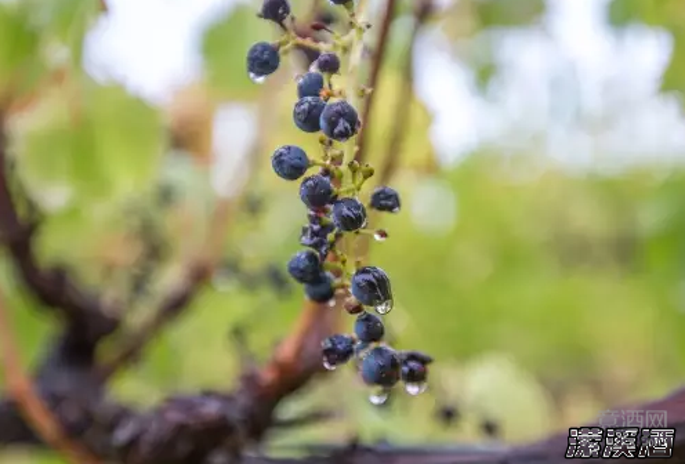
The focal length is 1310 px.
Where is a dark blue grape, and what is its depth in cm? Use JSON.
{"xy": [339, 120], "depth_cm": 44.4}
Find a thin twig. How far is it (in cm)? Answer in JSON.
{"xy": [210, 242], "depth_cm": 77.5}
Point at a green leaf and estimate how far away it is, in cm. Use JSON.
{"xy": [90, 145], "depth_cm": 75.4}
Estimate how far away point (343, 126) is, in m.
0.44
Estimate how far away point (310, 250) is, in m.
0.47
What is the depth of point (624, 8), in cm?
71.5
